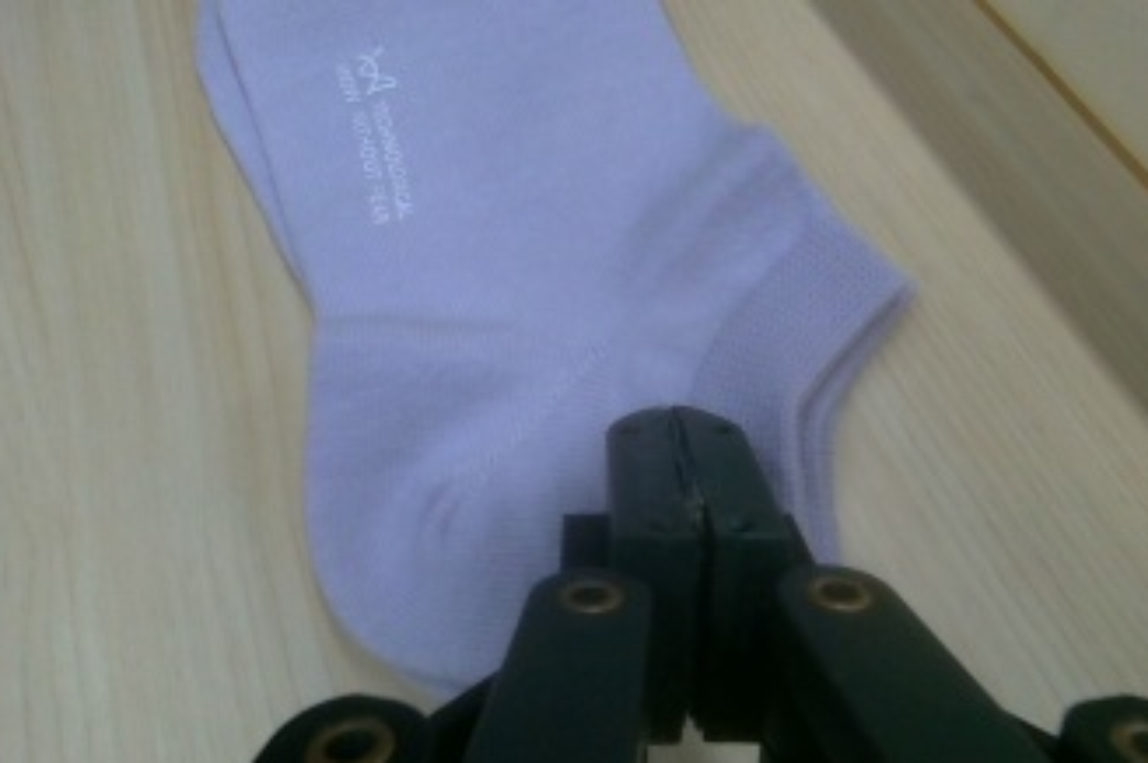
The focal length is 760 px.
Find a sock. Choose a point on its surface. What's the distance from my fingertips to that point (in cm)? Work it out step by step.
Where the fingertips would meet: at (657, 464), depth ~ 11.2 cm
Sock: at (526, 295), depth ~ 12.0 cm
Ahead = object depth - fingertip depth = 12.0 - 11.2 = 0.8 cm
Right of the fingertips ~ -2.0 cm
Down from the fingertips ~ -2.6 cm
Straight-line distance = sqrt(ahead**2 + right**2 + down**2) = sqrt(0.8**2 + (-2.0)**2 + (-2.6)**2) = 3.4 cm
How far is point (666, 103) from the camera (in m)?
0.147
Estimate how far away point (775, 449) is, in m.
0.102
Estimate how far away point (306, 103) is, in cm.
15.1
